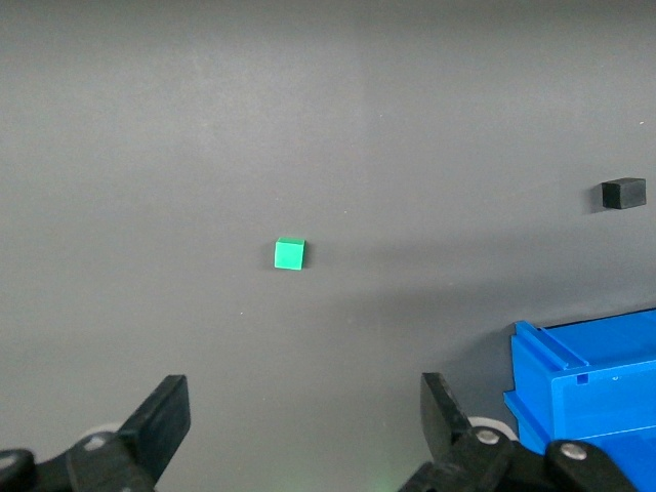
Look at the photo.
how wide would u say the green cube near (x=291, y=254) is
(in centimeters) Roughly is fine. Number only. 4
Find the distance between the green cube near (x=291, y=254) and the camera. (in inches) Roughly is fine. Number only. 21
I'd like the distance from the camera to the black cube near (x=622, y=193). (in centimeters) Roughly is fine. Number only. 53
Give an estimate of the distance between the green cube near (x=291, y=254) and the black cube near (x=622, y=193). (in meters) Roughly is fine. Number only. 0.45
